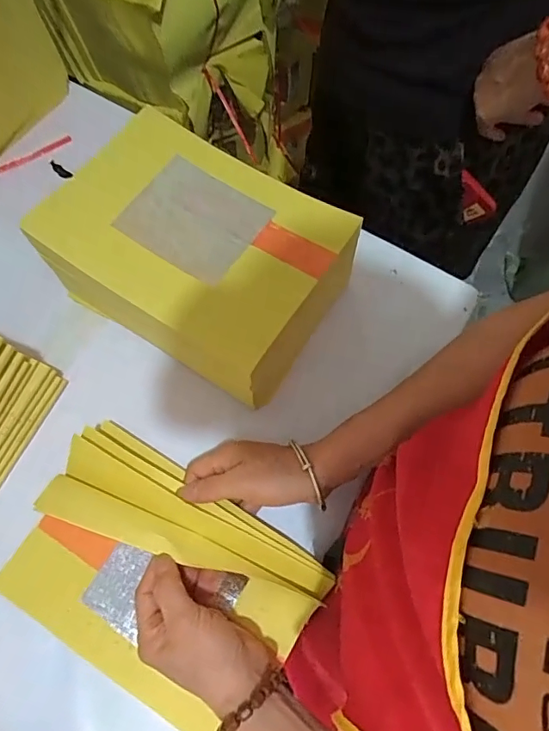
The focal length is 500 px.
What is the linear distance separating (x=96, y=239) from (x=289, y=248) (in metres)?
0.16

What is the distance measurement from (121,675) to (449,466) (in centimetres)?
31.0

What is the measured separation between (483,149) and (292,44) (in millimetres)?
586

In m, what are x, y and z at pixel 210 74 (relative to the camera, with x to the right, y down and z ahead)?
(-0.103, -0.468, 0.798)

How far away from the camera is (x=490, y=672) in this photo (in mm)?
148

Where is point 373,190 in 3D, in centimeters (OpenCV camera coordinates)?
(13.3, -23.4, 66.6)

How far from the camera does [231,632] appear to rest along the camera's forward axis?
1.108 feet

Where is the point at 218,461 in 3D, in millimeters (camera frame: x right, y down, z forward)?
(-43, 75, 390)

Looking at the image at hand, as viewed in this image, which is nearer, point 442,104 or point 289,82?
point 442,104

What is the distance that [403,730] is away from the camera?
0.20 m

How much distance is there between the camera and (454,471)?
0.22m

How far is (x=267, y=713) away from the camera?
0.30m

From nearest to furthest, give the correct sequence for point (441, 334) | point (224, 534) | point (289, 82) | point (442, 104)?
point (224, 534) < point (441, 334) < point (442, 104) < point (289, 82)

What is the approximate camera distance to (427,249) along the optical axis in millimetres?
729

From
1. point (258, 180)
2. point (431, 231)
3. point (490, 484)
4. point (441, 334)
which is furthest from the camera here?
point (431, 231)

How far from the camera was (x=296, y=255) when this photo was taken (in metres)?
0.40

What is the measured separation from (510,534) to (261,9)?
0.89 metres

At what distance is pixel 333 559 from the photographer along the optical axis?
0.39m

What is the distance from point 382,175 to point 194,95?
1.054ft

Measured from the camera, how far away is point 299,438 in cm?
45.7

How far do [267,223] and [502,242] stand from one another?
1.50 m

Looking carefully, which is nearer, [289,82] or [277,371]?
[277,371]

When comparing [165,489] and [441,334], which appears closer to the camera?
[165,489]
